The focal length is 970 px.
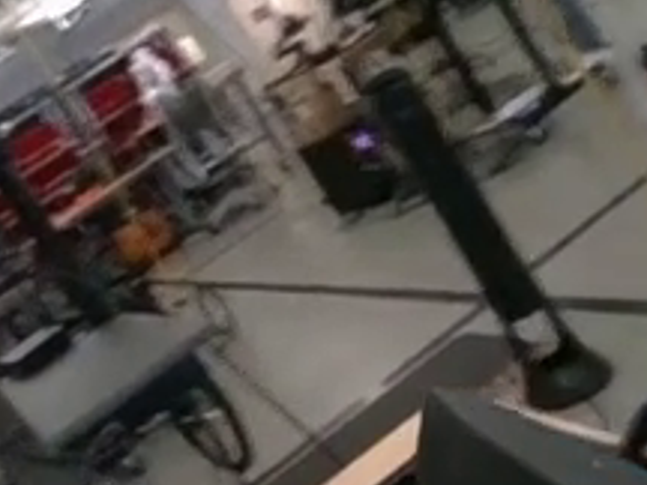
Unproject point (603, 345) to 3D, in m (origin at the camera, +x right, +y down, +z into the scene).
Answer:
(0.724, 0.279, 2.827)

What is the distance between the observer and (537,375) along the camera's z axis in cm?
272.6

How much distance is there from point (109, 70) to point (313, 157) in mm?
1043

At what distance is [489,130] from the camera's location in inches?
174.22

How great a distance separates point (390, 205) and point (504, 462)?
472.1cm

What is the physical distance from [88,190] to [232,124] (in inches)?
29.50

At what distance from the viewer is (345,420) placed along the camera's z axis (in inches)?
122.69

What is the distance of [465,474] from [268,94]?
4.60 meters

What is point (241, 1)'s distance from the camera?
4554 millimetres

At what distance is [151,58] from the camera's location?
4.45 m

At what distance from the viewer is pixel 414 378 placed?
10.375 feet

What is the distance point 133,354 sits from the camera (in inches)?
52.15

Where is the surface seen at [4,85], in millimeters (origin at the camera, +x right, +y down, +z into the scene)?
(-1442, -721, 4236)

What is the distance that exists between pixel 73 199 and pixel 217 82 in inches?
34.16

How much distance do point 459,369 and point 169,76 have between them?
213.3cm

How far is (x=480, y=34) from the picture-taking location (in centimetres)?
442.8

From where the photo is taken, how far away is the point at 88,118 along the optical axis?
4.38 metres

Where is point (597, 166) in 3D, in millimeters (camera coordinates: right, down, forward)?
(1012, -291, 4055)
